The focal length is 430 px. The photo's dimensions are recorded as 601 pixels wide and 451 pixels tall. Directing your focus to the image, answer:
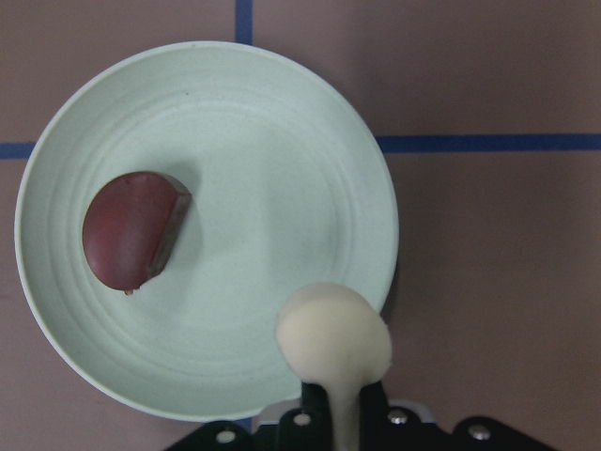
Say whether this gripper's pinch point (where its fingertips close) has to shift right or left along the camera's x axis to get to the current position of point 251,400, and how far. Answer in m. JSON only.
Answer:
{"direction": "left", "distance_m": 0.040}

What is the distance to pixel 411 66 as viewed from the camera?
246 mm

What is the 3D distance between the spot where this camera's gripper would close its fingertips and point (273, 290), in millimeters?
94

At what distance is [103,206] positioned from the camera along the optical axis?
0.208 metres

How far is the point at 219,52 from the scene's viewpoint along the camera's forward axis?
22.2cm

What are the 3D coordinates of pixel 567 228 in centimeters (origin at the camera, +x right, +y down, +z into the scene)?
(15.1, 0.2, 24.8)

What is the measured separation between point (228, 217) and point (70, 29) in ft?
0.461

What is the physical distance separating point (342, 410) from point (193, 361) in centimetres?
13.5

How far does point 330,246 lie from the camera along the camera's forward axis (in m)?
0.246

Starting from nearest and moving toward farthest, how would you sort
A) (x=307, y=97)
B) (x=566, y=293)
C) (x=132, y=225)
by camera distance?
(x=132, y=225)
(x=307, y=97)
(x=566, y=293)

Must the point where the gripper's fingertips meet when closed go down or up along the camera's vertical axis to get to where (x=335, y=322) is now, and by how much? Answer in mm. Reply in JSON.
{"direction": "up", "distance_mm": 22}

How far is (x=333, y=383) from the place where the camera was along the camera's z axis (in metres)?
0.140

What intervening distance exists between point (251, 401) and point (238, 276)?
0.221 feet

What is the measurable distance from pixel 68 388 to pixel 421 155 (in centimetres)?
24.5

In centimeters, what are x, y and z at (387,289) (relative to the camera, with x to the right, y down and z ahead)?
(4.3, 3.4, 22.5)

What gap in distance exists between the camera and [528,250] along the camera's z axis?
0.816 feet

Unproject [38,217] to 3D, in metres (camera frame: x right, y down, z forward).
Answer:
(-0.141, -0.004, 0.230)

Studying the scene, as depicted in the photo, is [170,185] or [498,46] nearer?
[170,185]

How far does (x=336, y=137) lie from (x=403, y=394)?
0.497 feet

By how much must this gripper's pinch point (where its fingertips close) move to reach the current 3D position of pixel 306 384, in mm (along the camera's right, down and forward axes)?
(-11, -8, -24)

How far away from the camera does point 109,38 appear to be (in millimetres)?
247

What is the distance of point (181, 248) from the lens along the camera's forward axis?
24.6 cm

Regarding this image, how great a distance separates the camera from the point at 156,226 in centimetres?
21.0

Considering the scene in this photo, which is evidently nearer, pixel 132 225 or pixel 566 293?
pixel 132 225

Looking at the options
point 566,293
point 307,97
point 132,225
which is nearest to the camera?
point 132,225

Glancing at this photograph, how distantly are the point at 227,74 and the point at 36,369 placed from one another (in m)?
0.202
